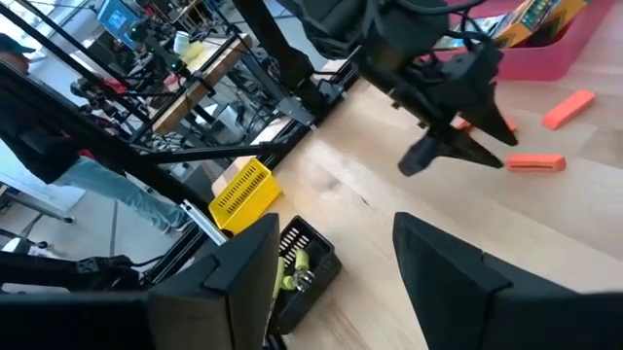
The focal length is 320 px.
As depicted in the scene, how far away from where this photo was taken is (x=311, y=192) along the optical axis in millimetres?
617

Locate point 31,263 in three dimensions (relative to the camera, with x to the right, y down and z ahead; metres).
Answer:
(-0.516, 0.169, 0.580)

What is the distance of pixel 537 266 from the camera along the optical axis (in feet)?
1.056

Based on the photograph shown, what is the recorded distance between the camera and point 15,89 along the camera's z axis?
488 mm

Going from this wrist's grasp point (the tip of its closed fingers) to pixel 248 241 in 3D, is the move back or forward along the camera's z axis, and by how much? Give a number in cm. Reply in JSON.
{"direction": "back", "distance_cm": 2.9}

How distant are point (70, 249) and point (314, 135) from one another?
493.7 cm

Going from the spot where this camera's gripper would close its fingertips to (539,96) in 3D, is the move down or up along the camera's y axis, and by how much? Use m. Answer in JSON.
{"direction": "up", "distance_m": 0.125}

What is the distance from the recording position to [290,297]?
45.9 cm

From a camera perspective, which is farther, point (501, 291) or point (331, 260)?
point (331, 260)

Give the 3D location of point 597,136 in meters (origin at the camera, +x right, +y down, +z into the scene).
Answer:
(0.332, -0.042, 0.361)

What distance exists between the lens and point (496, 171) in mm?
411

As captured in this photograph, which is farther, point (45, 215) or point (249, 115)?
point (45, 215)

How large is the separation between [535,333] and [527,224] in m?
0.369

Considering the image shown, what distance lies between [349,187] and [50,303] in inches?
21.05

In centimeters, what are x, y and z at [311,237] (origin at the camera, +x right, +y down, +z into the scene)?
(0.2, 10.5, 50.9)

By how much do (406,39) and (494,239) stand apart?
0.810ft

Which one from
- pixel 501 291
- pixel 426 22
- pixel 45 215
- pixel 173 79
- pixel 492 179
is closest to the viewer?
pixel 501 291

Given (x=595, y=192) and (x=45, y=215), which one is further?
(x=45, y=215)

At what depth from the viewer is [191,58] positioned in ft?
7.321

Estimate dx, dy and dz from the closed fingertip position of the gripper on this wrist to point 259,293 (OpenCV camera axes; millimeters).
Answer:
(-23, 12, -30)

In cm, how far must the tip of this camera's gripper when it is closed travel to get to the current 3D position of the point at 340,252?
39.5

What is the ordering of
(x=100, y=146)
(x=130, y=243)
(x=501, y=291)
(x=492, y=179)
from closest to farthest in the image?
(x=501, y=291) < (x=492, y=179) < (x=100, y=146) < (x=130, y=243)

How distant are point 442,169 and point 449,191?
0.041 m

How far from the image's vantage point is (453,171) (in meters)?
0.451

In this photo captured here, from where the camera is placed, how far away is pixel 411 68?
0.334m

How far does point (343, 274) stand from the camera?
0.460 m

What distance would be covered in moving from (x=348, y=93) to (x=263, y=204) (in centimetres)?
33.2
